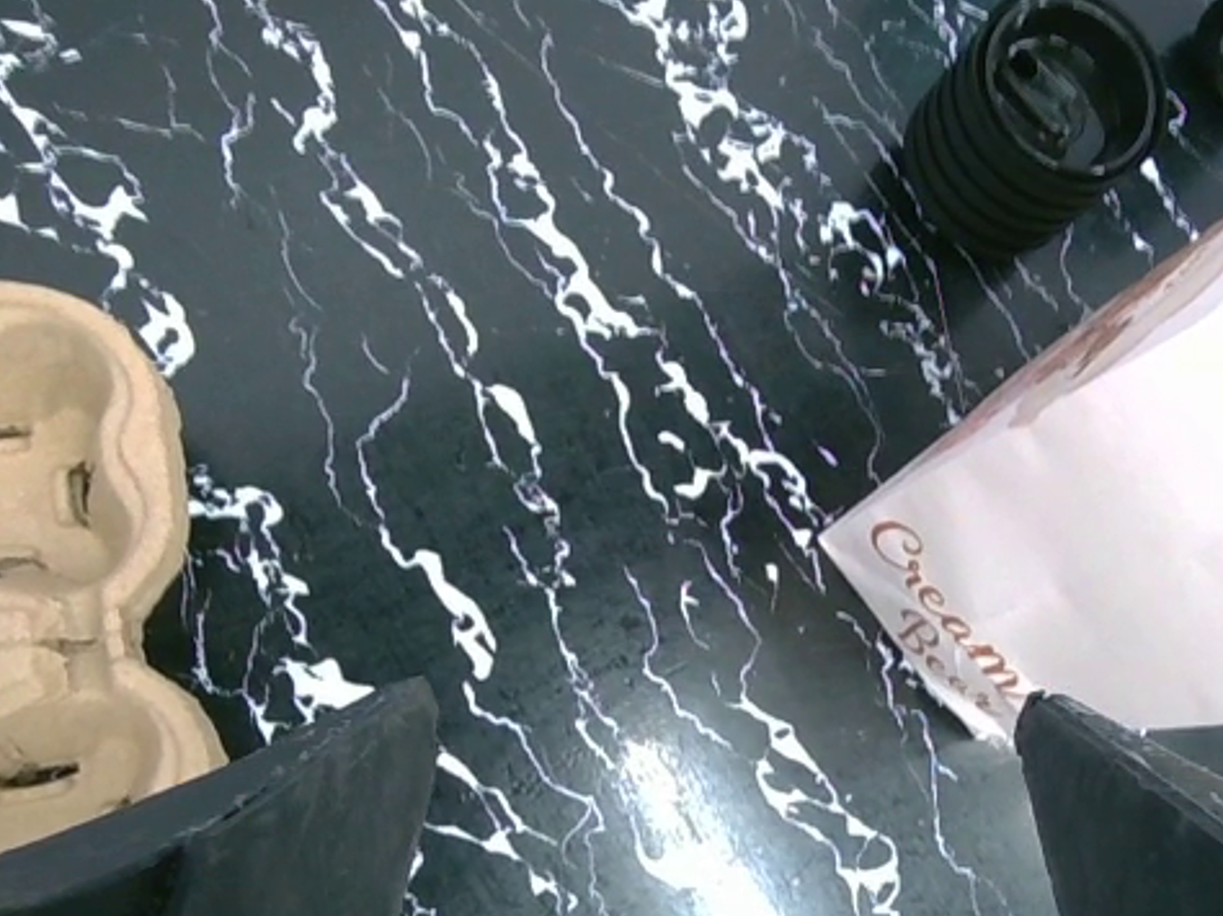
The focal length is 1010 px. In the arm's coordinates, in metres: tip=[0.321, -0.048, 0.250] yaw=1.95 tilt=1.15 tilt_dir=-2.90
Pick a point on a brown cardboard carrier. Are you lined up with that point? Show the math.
Brown cardboard carrier: at (52, 476)
Going straight down, the gripper lands at: (545, 801)
Offset right in the picture ≈ -0.165 m
Offset up in the picture ≈ 0.094 m
Picture right, in the arm's axes = (cos(yaw), sin(yaw)) = (cos(1.95), sin(1.95)) = (-0.370, 0.929)
Picture up, in the arm's axes = (-sin(yaw), cos(yaw)) = (-0.929, -0.370)
Move = offset right · picture right + offset up · picture up = -0.165 · (-0.370, 0.929) + 0.094 · (-0.929, -0.370) = (-0.026, -0.188) m
Goal = tip + move = (0.321, -0.048) + (-0.026, -0.188) = (0.295, -0.236) m
Length of the move = √((-0.026)² + (-0.188)²) = 0.190 m
Lined up (within 0.02 m)? 0.190 ≥ 0.02, so no
